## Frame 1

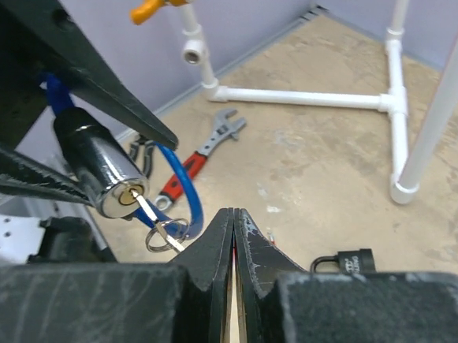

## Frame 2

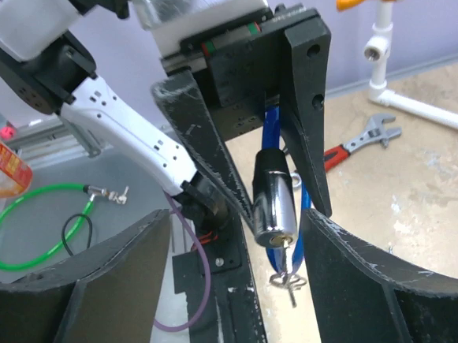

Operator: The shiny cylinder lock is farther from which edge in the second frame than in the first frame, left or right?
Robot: left
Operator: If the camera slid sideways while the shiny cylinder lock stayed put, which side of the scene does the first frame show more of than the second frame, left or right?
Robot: right
